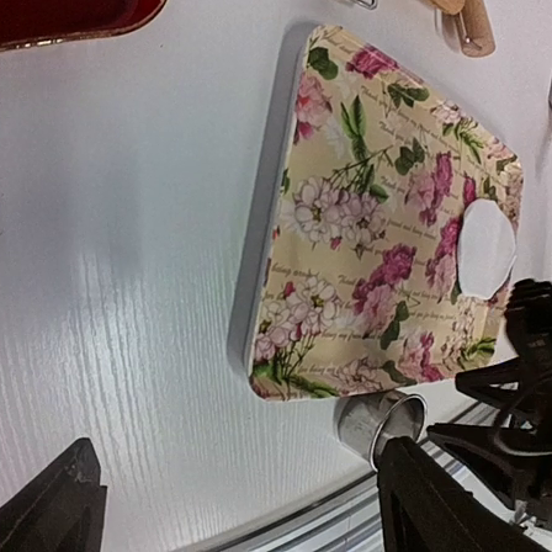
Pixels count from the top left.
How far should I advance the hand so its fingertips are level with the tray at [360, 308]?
157 millimeters
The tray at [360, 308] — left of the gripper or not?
No
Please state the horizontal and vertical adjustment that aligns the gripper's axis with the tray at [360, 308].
Right 72 millimeters and down 59 millimeters
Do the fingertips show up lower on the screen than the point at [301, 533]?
No
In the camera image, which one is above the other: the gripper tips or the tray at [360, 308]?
The tray at [360, 308]
